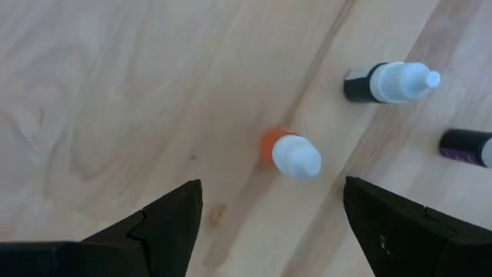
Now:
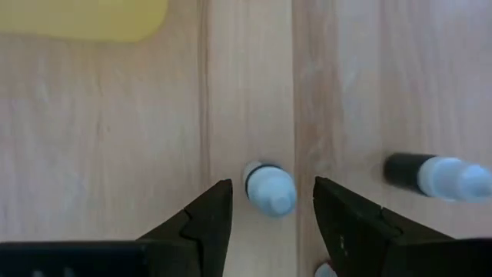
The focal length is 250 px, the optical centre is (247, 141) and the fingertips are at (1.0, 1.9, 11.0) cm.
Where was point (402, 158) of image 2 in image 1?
[459, 134]
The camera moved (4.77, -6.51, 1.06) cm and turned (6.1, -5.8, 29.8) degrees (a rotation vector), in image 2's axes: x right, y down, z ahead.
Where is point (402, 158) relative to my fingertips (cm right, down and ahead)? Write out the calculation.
In image 1: (459, 134)
Lens distortion: small
With the camera's turn undone = (459, 134) rotated by (-6.1, 5.8, -29.8) degrees = (472, 41)
Disparity in y = 41 - 158 = -117 px
Pixels from centre = 41 - 141 = -100 px
Depth = (focal length × move down - pixels from centre × move ahead) / disparity = (250 × (-6.51) - (-100) × 1.06) / (-117) = (-1627.5 - (-106)) / (-117) = -1521.5 / (-117) = 13.0 cm
Right of the camera = (x - centre x) × depth / focal length = (402 - 247) × 13.0 / 250 = 8.1 cm
Down from the camera = (y - centre y) × depth / focal length = (158 - 141) × 13.0 / 250 = 0.9 cm
From the fingertips = (right, down, depth) - fingertips = (8.1, 0.9, 13.0) - (1.0, 1.9, 11.0) = (7.1, -1.0, 2.0) cm
Would the fingertips close on that exact spot? no
